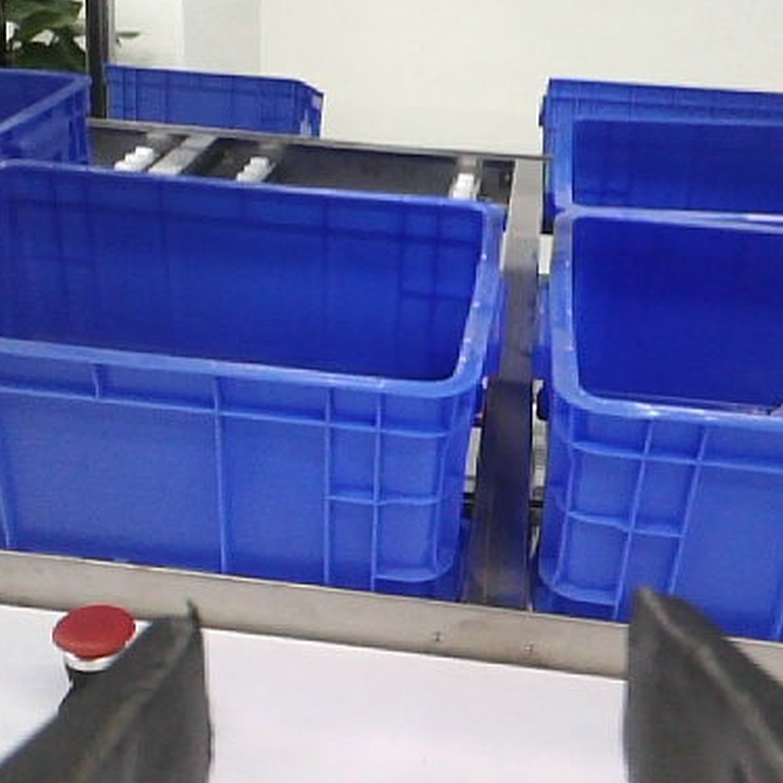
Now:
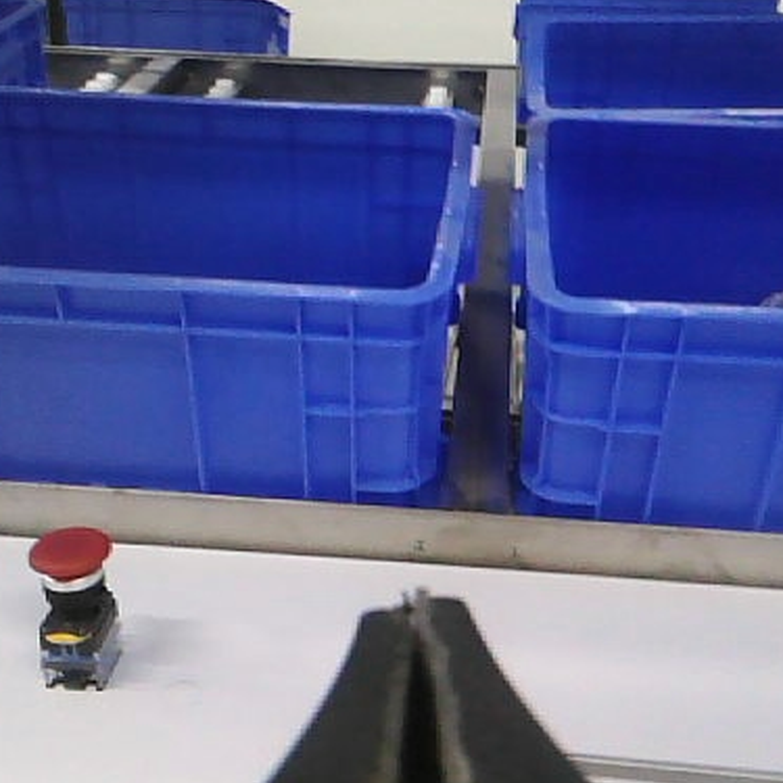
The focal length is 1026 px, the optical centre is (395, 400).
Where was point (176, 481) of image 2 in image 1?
[198, 560]
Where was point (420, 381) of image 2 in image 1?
[444, 472]
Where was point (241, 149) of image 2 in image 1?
[276, 233]
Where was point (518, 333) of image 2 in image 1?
[539, 421]
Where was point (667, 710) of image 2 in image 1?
out of view
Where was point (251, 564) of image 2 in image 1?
[268, 647]
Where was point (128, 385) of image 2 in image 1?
[158, 463]
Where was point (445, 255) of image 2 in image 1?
[473, 349]
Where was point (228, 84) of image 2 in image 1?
[262, 163]
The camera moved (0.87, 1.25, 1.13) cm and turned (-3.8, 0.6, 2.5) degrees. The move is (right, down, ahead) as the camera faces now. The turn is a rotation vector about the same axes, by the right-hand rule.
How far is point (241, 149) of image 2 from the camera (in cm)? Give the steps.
Same point in image 1: (276, 233)
Lens distortion: small
Without the rotation = (276, 233) rotated by (3.8, -0.6, -2.5) degrees = (255, 168)
Shift in y = 168 - 149 = 19 px
Pixels from centre = 168 - 400 = -232 px
Depth = (focal length × move down - pixels from centre × move ahead) / shift = (1026 × 1.25 - (-232) × 1.13) / 19 = (1282.5 - (-262.16)) / 19 = 1544.66 / 19 = 81.3 cm
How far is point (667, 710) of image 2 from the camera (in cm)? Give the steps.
Same point in image 1: out of view, so can't triangulate
Depth ≈ 51.3 cm
